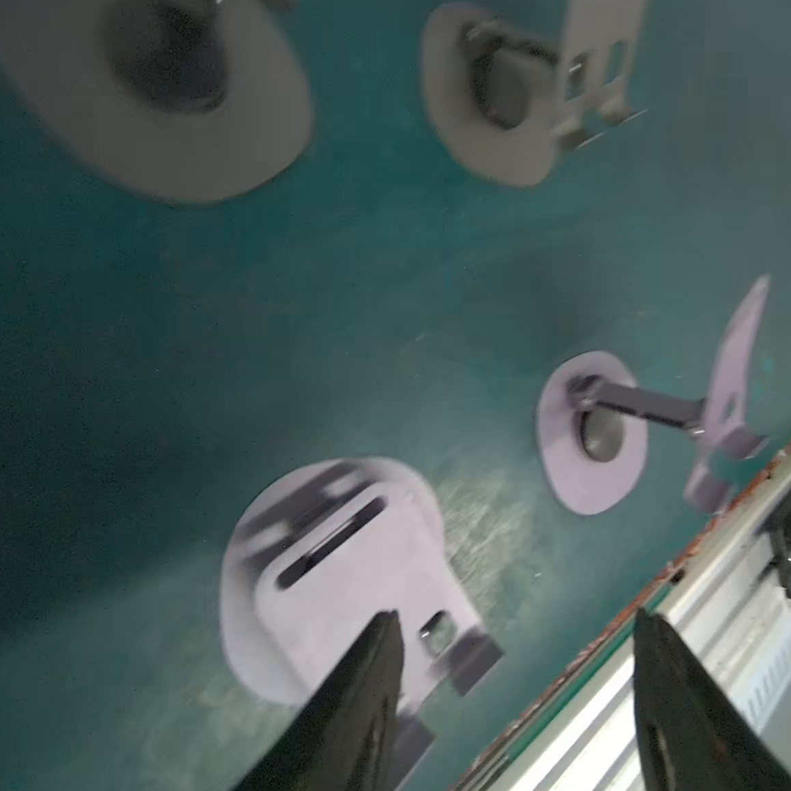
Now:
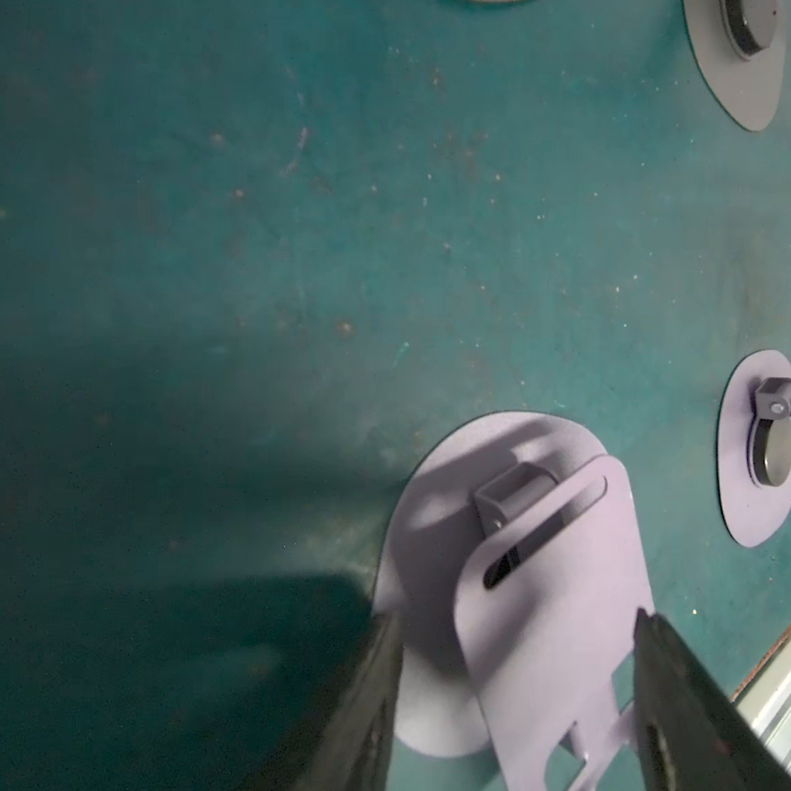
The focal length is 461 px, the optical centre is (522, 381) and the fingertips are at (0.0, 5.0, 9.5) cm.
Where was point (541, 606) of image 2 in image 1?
[331, 598]
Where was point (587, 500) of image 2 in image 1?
[369, 515]
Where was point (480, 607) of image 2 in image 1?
[276, 602]
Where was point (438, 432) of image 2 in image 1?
[254, 491]
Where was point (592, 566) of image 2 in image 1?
[379, 564]
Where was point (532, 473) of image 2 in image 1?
[329, 505]
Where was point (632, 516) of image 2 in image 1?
[424, 517]
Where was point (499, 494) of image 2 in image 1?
[302, 524]
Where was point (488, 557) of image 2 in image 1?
[278, 568]
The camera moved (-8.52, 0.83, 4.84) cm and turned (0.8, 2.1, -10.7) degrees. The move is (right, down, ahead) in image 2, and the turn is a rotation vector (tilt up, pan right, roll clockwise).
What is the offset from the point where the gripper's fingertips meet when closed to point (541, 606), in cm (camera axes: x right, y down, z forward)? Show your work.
Match in image 1: (331, 598)
Lens distortion: small
Without the rotation = (331, 598) rotated by (-0.8, -2.1, 10.7) degrees = (271, 568)
Disparity in x = 271 - 541 = -270 px
Pixels from centre = 271 - 522 = -251 px
Depth = (focal length * move right - pixels from centre * move ahead) / disparity = (461 * (-8.52) - (-251) * 4.84) / (-270) = (-3927.72 - (-1214.84)) / (-270) = -2712.88 / (-270) = 10.0 cm
Right of the camera ~ 0.4 cm
Down from the camera ~ 4.6 cm
From the fingertips = (right, down, depth) - fingertips = (0.4, 4.6, 10.0) - (0.0, 5.0, 9.5) = (0.4, -0.4, 0.5) cm
Would the fingertips close on that exact spot? maybe
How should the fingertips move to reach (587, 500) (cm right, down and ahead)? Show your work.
Match in image 1: (369, 515)
Lens distortion: small
Without the rotation = (369, 515) rotated by (-0.8, -2.1, 10.7) degrees = (326, 491)
Disparity in x = 326 - 587 = -261 px
Pixels from centre = 326 - 522 = -196 px
Depth = (focal length * move right - pixels from centre * move ahead) / disparity = (461 * (-8.52) - (-196) * 4.84) / (-261) = (-3927.72 - (-948.64)) / (-261) = -2979.08 / (-261) = 11.4 cm
Right of the camera = (x - centre x) * depth / focal length = (587 - 522) * 11.4 / 461 = 1.6 cm
Down from the camera = (y - centre y) * depth / focal length = (500 - 381) * 11.4 / 461 = 2.9 cm
From the fingertips = (right, down, depth) - fingertips = (1.6, 2.9, 11.4) - (0.0, 5.0, 9.5) = (1.6, -2.1, 1.9) cm
Would the fingertips close on that exact spot? no
